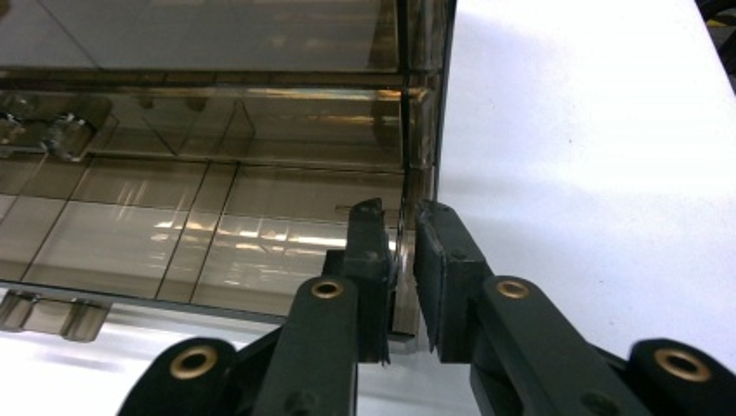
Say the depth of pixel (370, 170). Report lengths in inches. Roughly 5.4in.
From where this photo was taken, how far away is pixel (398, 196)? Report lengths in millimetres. Somewhere near 133mm.
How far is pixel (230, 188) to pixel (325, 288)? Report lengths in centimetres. The distance is about 9.6cm.
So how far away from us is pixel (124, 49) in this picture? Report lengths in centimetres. 7.1cm, roughly.
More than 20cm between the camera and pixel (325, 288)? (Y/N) N.
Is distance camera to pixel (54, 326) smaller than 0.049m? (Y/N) N.
